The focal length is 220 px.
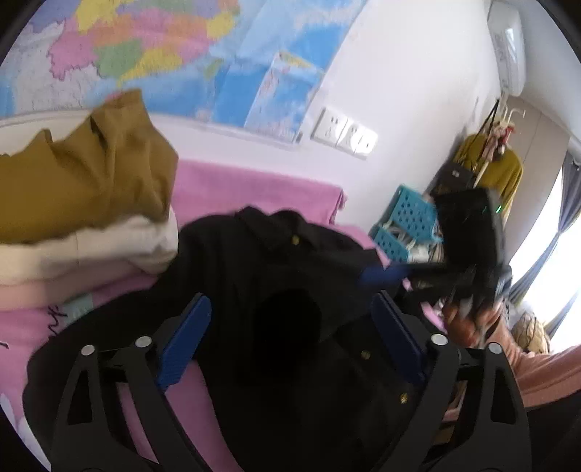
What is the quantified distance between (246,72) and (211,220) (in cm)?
28.1

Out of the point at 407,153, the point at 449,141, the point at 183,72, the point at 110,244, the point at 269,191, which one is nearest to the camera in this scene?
the point at 110,244

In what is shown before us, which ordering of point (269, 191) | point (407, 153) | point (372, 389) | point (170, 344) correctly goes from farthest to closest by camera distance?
1. point (407, 153)
2. point (269, 191)
3. point (372, 389)
4. point (170, 344)

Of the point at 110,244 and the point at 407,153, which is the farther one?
the point at 407,153

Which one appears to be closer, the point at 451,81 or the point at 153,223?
the point at 153,223

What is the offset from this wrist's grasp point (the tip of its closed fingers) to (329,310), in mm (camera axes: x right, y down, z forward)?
(38, 40, 85)

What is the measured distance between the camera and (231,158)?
444mm

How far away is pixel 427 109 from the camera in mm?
640

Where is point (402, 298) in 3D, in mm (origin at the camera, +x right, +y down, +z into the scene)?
(116, 66, 211)

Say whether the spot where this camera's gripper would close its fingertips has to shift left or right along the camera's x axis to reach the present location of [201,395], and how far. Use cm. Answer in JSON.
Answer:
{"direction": "left", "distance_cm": 9.2}

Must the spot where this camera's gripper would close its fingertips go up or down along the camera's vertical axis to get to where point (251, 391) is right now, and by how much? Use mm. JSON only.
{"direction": "down", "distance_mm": 129}

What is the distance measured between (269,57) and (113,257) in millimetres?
412

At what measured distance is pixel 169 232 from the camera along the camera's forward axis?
259 mm

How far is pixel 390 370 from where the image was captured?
0.253 m

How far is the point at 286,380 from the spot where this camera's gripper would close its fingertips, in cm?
14.9

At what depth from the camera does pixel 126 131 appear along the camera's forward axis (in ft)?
0.658

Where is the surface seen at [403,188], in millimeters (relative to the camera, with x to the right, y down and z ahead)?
(484, -206, 880)

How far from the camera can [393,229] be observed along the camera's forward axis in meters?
0.942

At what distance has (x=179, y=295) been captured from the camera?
0.228 m

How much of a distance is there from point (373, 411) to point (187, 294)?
260 millimetres

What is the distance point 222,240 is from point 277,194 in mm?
264

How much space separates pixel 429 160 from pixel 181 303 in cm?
110.9

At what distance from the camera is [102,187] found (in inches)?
6.43

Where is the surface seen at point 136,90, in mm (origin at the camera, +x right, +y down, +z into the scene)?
(-255, -239, 243)

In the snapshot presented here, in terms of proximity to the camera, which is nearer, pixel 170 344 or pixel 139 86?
pixel 170 344

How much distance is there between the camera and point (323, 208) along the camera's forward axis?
0.681 metres

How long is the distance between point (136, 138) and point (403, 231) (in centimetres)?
97.8
